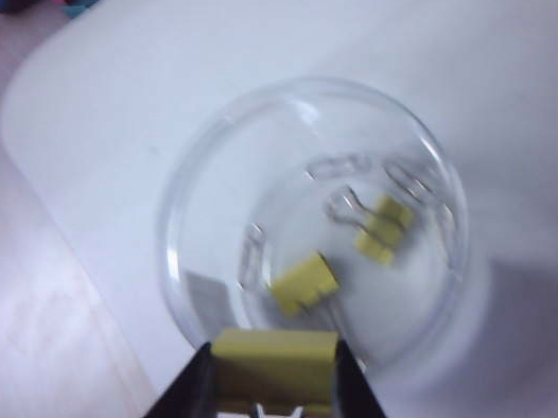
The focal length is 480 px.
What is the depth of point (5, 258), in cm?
32.9
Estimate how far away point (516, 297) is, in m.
0.19
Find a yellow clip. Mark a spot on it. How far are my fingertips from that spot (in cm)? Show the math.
Where the fingertips would meet: pixel (279, 349), depth ~ 9.6 cm
Yellow clip: pixel (310, 280), depth ~ 19.9 cm
Forward = object depth - fingertip depth = 19.9 - 9.6 = 10.3 cm
Right of the fingertips ~ 0.3 cm
Down from the fingertips ~ 1.2 cm
Straight-line distance = sqrt(forward**2 + right**2 + down**2) = sqrt(10.3**2 + 0.3**2 + 1.2**2) = 10.4 cm
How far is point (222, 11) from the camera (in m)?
0.28
